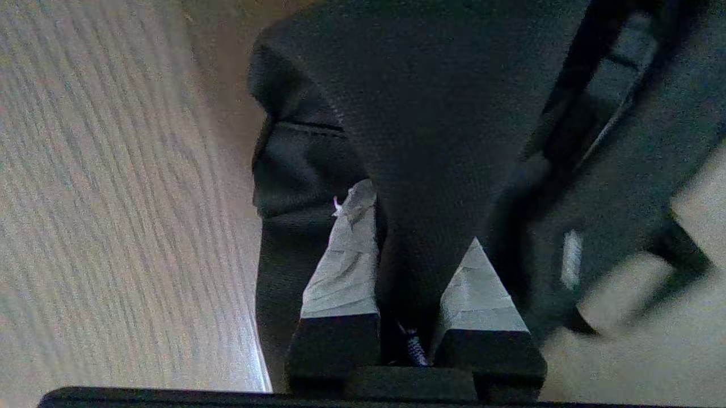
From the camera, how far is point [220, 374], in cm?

About 22.9 cm from the camera.

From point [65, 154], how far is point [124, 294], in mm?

Roughly 76 mm in a straight line.

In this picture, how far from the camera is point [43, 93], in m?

0.149 m.

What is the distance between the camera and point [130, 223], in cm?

18.0 cm, roughly.

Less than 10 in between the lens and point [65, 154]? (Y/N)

Y

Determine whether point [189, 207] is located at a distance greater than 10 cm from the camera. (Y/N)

Y

